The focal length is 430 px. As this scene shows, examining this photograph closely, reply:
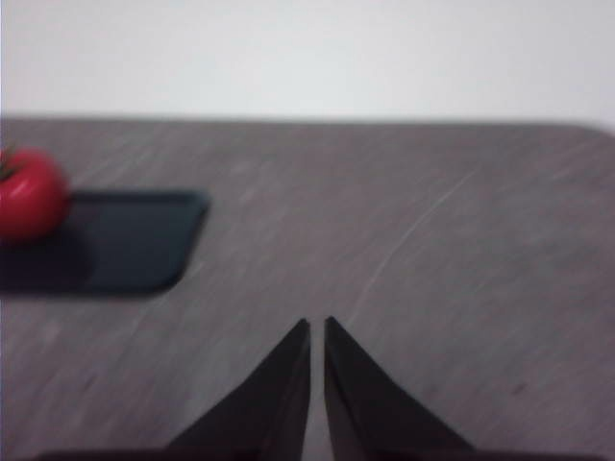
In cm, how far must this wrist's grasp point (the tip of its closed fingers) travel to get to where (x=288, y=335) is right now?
1.5

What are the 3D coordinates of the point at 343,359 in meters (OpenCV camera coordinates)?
(0.006, 0.029, 0.096)

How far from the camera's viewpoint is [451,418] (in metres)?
0.24

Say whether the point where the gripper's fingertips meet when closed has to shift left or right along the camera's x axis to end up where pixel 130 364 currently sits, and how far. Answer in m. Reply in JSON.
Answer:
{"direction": "left", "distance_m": 0.114}

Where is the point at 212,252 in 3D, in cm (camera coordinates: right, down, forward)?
(-8.8, 2.0, 37.2)

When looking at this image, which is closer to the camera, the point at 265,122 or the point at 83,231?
the point at 83,231

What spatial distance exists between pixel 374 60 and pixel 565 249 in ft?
1.38

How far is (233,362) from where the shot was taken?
0.886 ft

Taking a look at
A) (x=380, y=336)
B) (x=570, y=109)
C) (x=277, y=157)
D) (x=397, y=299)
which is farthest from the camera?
(x=570, y=109)

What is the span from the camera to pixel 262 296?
0.32 metres

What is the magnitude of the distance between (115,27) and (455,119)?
0.55 metres

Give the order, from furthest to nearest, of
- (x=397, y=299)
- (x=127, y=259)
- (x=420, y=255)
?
(x=420, y=255) → (x=127, y=259) → (x=397, y=299)

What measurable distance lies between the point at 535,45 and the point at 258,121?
0.44m

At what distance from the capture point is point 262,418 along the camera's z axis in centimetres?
7.4

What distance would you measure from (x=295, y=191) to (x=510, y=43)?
441 millimetres

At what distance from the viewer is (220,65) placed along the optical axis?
2.212 feet

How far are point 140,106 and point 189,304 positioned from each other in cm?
50.4

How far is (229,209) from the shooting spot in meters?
0.44

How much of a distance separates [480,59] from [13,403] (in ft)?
2.31

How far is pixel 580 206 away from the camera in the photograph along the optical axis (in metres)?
0.46

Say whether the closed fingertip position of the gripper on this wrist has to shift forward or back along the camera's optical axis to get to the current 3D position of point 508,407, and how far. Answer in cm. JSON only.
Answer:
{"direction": "forward", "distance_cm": 12.3}

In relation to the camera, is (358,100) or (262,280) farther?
(358,100)

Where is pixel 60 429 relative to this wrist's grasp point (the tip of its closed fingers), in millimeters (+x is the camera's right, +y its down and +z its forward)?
(-135, 76, 105)

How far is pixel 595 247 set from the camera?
39.2 cm

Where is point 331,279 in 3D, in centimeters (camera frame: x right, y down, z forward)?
(1.3, 4.0, 34.4)

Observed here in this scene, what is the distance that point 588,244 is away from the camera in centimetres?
39.6

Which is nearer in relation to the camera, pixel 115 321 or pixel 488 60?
pixel 115 321
